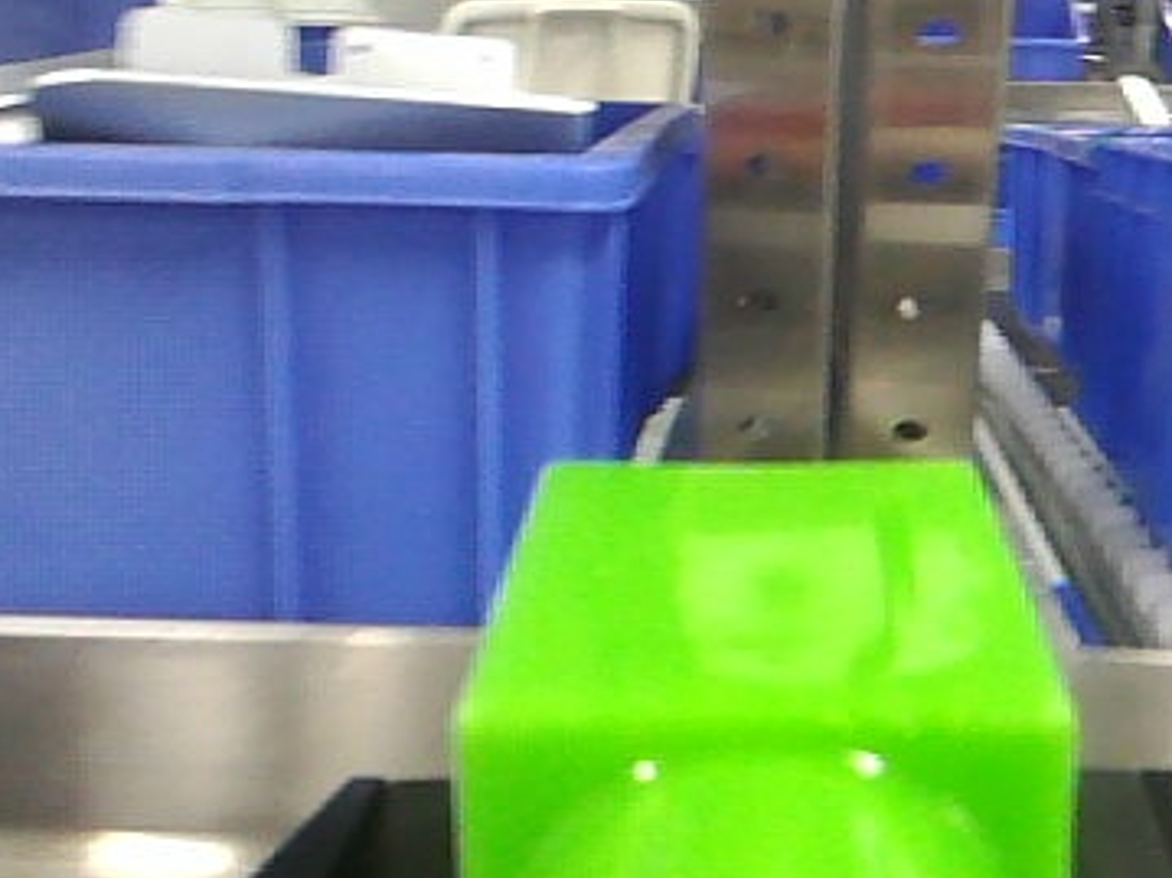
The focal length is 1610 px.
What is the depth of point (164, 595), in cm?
51.8
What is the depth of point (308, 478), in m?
0.488
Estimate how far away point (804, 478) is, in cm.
10.9
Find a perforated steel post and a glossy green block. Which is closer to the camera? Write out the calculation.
Perforated steel post: at (837, 83), depth ≈ 57.2 cm
Glossy green block: at (765, 853), depth ≈ 7.9 cm
Depths: 7.9 < 57.2
Closer: glossy green block
